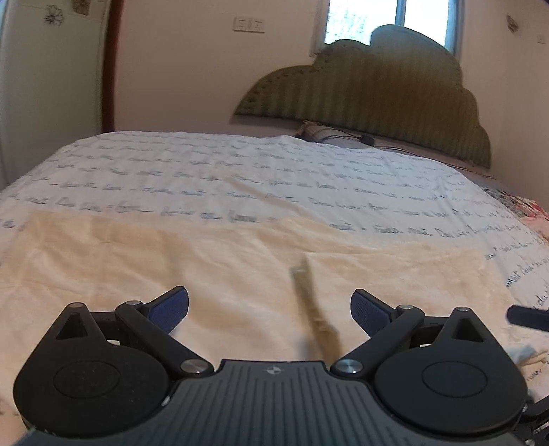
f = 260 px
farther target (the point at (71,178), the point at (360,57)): the point at (360,57)
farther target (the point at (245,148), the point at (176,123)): the point at (176,123)
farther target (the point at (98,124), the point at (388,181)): the point at (98,124)
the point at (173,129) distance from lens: 1.4 m
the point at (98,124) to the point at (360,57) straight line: 1.6 m
